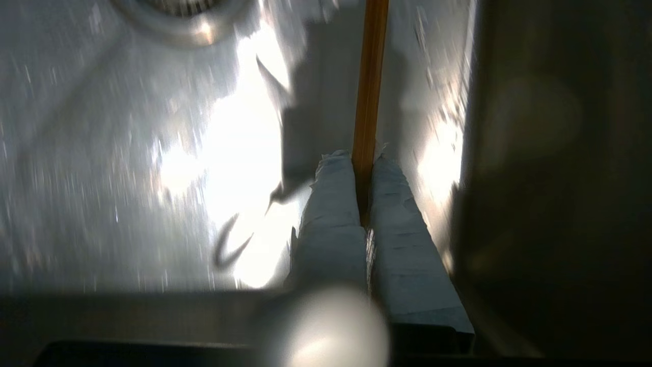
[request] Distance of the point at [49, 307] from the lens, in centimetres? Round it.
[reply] 29 cm
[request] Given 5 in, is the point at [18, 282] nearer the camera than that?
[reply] no
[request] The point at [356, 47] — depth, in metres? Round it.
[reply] 0.27 m
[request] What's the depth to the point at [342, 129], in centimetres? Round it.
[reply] 29 cm
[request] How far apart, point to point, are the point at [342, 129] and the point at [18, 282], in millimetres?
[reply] 314 mm
